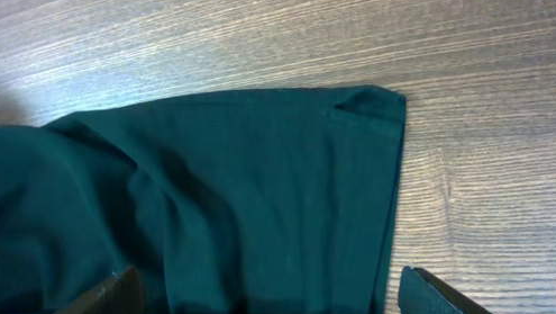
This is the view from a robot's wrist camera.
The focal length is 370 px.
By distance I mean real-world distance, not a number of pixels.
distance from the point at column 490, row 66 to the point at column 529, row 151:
0.054 m
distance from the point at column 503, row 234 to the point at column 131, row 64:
0.289 m
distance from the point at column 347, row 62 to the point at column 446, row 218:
0.116 m
